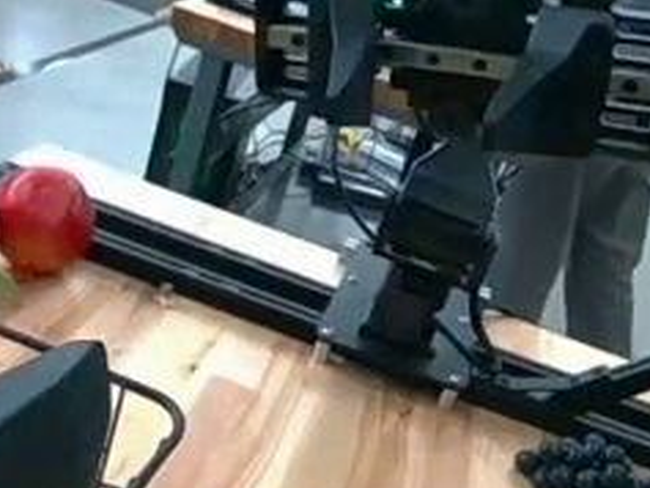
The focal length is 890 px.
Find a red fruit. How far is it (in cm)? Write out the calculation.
Pixel: (45, 204)
Edge pixels: (39, 169), (52, 272)
Apparent span = √((52 − 39)² + (272 − 169)²) = 104 px
True span ≈ 8.1 cm
Depth = focal length × true span ÷ apparent span = 890 × 8.1 ÷ 104 = 69.3 cm
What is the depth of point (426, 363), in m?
0.713
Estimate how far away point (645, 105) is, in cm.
38.3
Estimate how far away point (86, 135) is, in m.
3.170
